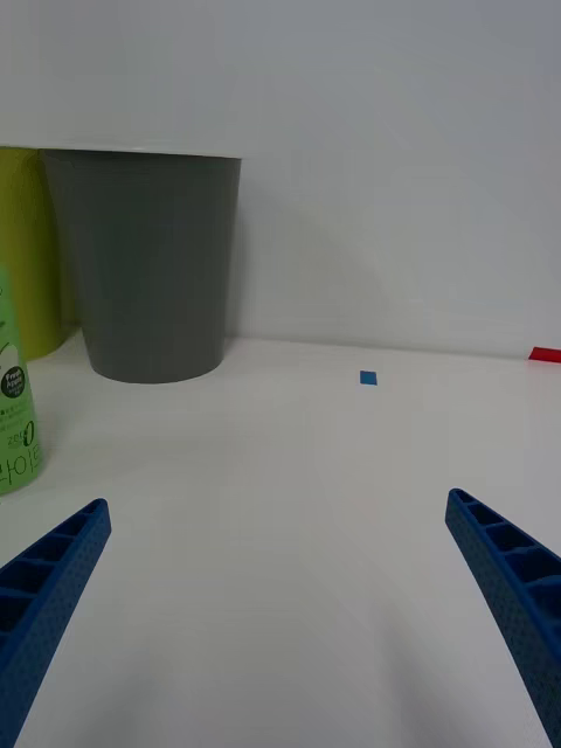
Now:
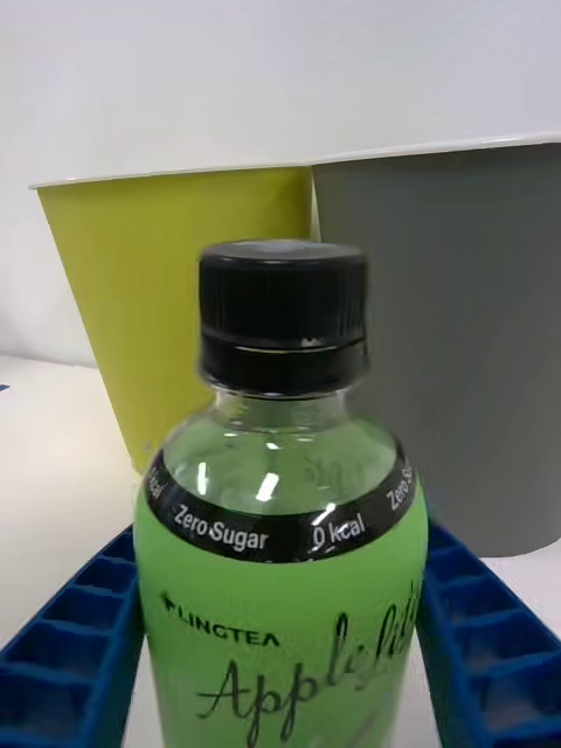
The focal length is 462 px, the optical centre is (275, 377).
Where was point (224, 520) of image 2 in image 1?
out of view
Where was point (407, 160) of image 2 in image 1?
[73, 152]
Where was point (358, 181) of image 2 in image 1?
[55, 161]
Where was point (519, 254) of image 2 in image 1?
[133, 204]
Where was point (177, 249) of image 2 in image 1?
out of view
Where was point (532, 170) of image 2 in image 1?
[128, 163]
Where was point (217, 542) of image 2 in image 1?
out of view
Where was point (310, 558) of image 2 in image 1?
out of view
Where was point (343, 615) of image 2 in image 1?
out of view
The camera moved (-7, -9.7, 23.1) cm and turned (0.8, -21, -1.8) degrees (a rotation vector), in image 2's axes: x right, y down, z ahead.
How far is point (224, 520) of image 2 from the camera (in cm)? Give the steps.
Same point in image 1: out of view, so can't triangulate
Estimated depth ≈ 8.9 cm
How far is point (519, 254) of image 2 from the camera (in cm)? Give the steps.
Same point in image 1: (133, 204)
Lens distortion: small
Without the rotation = (133, 204) rotated by (-0.8, 21, 1.8) degrees = (312, 217)
Shift in x = 312 - 519 = -207 px
Pixels from centre = 312 - 275 = 37 px
Depth = (focal length · move right - pixels from centre · move ahead) / shift = (462 · (-7) - 37 · 23.1) / (-207) = (-3234 - 854.7) / (-207) = -4088.7 / (-207) = 19.8 cm
